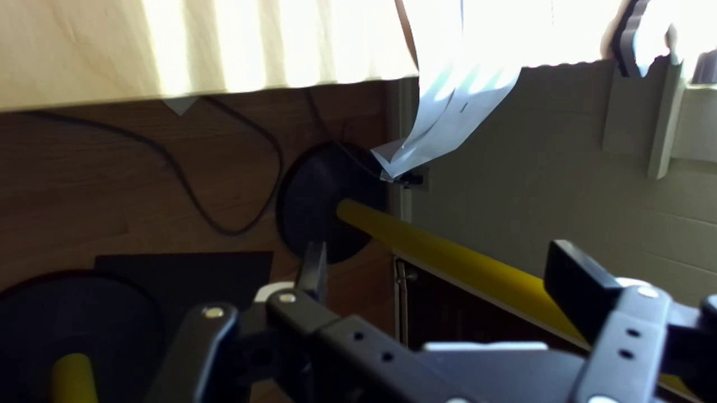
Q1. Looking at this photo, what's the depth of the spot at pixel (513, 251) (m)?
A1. 1.070

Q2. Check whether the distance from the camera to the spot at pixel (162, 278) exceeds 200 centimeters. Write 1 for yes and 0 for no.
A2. 0

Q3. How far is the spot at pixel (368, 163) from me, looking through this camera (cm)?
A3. 115.9

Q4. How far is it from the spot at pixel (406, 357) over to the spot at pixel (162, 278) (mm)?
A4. 920

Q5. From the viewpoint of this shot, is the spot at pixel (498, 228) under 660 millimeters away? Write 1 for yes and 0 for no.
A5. 0

